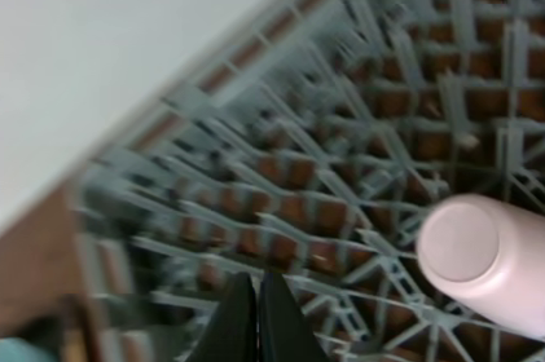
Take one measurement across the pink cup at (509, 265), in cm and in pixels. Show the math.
Actual size ≈ 6.4 cm
Edge pixels: (490, 318), (530, 212)
Size in pixels = √((530 − 490)² + (318 − 212)²) = 113 px
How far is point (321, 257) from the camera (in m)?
0.361
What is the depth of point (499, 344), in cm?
27.7
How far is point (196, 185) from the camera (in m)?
0.454
